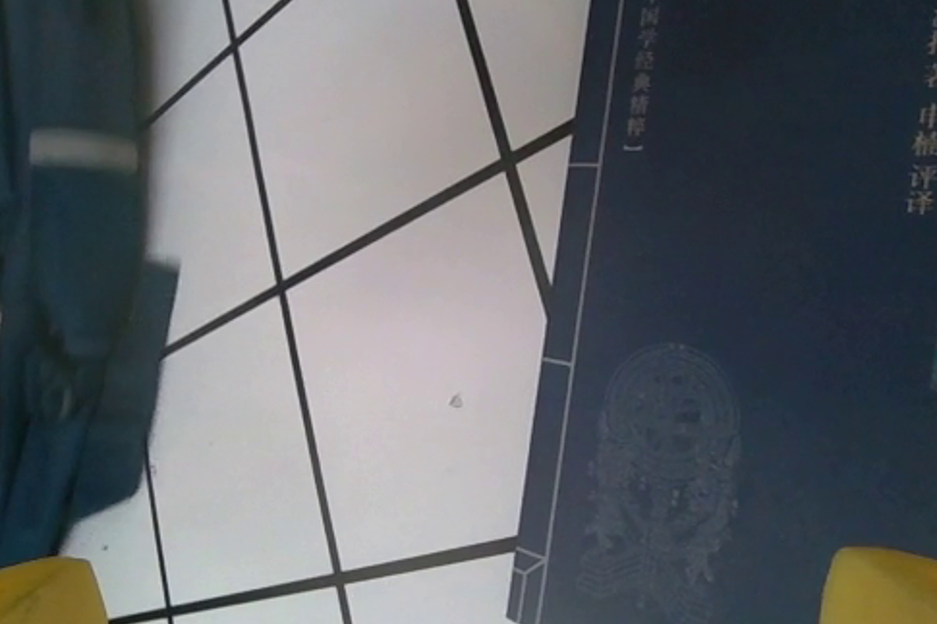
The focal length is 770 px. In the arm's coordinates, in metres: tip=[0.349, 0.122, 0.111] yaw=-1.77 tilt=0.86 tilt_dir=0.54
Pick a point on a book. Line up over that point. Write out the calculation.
Book: pixel (795, 323)
Going straight down, the gripper lands at: (726, 508)
Error right in the picture ~ 0.018 m
Error up in the picture ~ 0.039 m
Picture right, in the arm's axes = (cos(yaw), sin(yaw)) = (cos(-1.77), sin(-1.77)) = (-0.198, -0.980)
Picture up, in the arm's axes = (-sin(yaw), cos(yaw)) = (0.980, -0.198)
Move = error right * picture right + error up * picture up = 0.018 * (-0.198, -0.980) + 0.039 * (0.980, -0.198) = (0.035, -0.025) m
New position = tip + move = (0.349, 0.122) + (0.035, -0.025) = (0.384, 0.097) m
Distance to move = sqrt(0.035**2 + (-0.025)**2) = 0.043 m
Lined up before moving (within 0.02 m)? 0.043 >= 0.02, so no
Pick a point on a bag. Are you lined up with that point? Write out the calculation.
Bag: pixel (10, 228)
Going straight down, the gripper lands at: (726, 508)
Error right in the picture ~ -0.274 m
Error up in the picture ~ 0.103 m
Picture right, in the arm's axes = (cos(yaw), sin(yaw)) = (cos(-1.77), sin(-1.77)) = (-0.198, -0.980)
Picture up, in the arm's axes = (-sin(yaw), cos(yaw)) = (0.980, -0.198)
Move = error right * picture right + error up * picture up = -0.274 * (-0.198, -0.980) + 0.103 * (0.980, -0.198) = (0.155, 0.248) m
New position = tip + move = (0.349, 0.122) + (0.155, 0.248) = (0.504, 0.370) m
Distance to move = sqrt(0.155**2 + 0.248**2) = 0.292 m
Lined up (within 0.02 m)? 0.292 >= 0.02, so no
